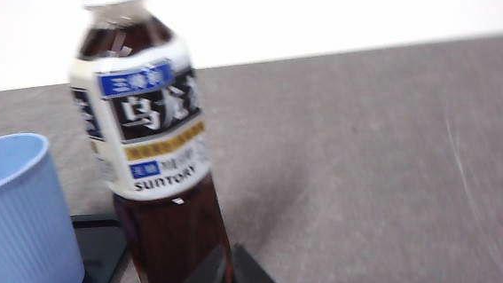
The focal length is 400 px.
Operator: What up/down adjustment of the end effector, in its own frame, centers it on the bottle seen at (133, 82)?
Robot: up by 4.1 centimetres
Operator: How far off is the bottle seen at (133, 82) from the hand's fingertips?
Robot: about 9.5 centimetres
